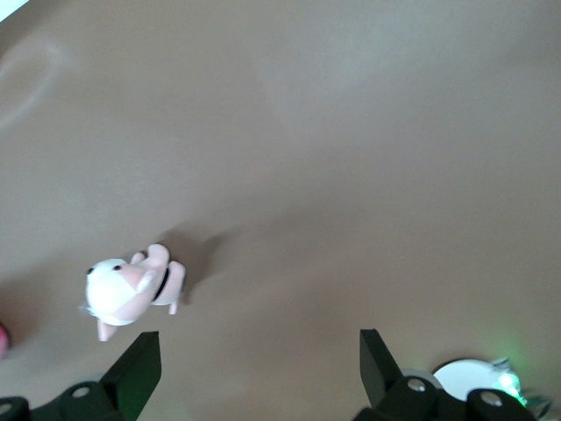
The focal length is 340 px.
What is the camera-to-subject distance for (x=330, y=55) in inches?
21.35

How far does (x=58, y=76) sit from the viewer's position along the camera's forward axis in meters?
0.614

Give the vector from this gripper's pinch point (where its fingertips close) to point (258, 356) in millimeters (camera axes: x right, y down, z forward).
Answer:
(-42, 253, 568)

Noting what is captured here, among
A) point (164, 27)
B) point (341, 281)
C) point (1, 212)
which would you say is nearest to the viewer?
point (164, 27)

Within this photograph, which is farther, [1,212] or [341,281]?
[1,212]

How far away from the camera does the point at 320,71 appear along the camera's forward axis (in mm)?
551

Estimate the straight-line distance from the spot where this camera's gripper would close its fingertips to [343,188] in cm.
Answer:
46.4

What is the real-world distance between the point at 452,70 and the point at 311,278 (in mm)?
430

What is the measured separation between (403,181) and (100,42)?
1.902ft

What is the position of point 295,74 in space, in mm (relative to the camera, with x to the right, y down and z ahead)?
(22, -226, 558)

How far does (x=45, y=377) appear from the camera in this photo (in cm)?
84.3

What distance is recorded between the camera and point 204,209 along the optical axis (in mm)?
650

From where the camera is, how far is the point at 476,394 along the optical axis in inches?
3.92

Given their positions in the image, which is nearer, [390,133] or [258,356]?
[390,133]

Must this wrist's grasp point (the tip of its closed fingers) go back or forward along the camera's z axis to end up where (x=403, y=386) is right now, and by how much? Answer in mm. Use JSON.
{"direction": "back", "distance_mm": 59}

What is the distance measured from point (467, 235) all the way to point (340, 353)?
13.53 inches

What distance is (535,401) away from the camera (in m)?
0.666

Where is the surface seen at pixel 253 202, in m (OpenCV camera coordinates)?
(-0.053, -0.018, 0.632)

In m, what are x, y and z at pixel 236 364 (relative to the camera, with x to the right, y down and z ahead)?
(-0.102, 0.337, 0.746)

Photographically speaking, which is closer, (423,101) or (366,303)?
(423,101)

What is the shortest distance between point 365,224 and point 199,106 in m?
0.364

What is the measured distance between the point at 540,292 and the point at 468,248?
0.511 feet

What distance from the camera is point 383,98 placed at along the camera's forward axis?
55.0 centimetres

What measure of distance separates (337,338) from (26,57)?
0.796 m

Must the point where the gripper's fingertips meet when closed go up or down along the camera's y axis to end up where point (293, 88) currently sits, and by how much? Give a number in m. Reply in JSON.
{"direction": "up", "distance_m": 0.266}

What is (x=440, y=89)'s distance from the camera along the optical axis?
53.4 centimetres

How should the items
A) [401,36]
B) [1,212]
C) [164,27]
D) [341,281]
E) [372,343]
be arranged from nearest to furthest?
[372,343]
[401,36]
[164,27]
[341,281]
[1,212]
